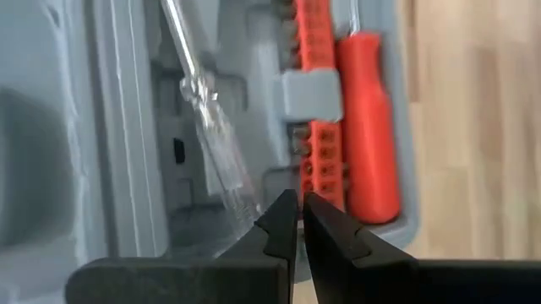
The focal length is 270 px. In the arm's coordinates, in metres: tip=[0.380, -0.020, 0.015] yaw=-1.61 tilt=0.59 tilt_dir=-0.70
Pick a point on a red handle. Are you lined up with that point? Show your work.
Red handle: at (367, 123)
Going straight down, the gripper lands at: (281, 200)
Offset right in the image ≈ 0.035 m
Offset up in the image ≈ 0.034 m
Image right, in the arm's axes = (cos(yaw), sin(yaw)) = (cos(-1.61), sin(-1.61)) = (-0.039, -0.999)
Image up, in the arm's axes = (-sin(yaw), cos(yaw)) = (0.999, -0.039)
Move = offset right × image right + offset up × image up = 0.035 × (-0.039, -0.999) + 0.034 × (0.999, -0.039) = (0.033, -0.036) m
Target = tip + move = (0.380, -0.020) + (0.033, -0.036) = (0.413, -0.056) m
Length of the move = √(0.033² + (-0.036)²) = 0.049 m
Lined up (within 0.02 m)? 0.049 ≥ 0.02, so no
